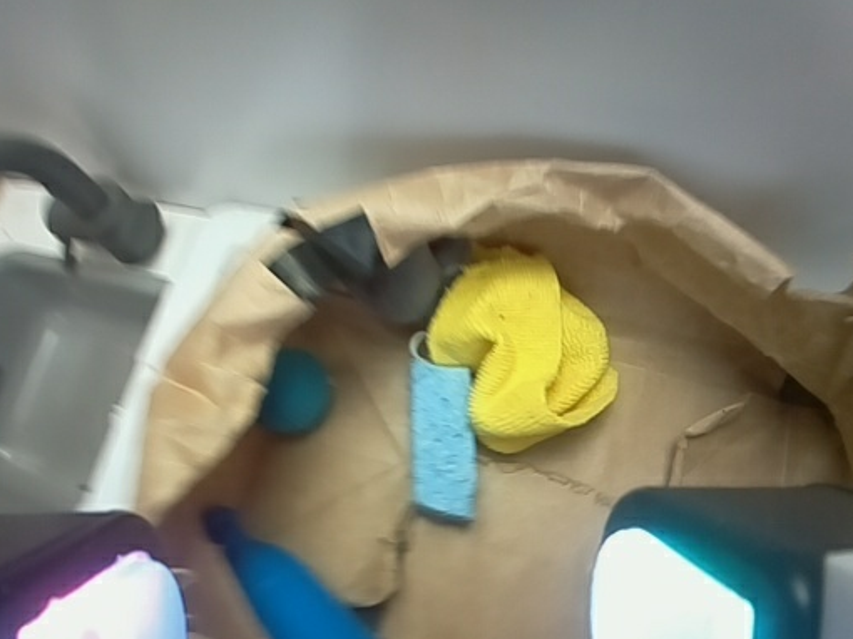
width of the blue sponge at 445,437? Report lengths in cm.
It measures about 3 cm.
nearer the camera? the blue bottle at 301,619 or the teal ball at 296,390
The blue bottle.
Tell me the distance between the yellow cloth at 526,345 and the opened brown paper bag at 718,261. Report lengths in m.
0.08 m
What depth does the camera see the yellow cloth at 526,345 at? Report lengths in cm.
Approximately 23 cm.
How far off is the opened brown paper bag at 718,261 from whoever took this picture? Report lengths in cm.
Roughly 18 cm.
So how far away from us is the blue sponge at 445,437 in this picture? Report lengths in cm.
24 cm.
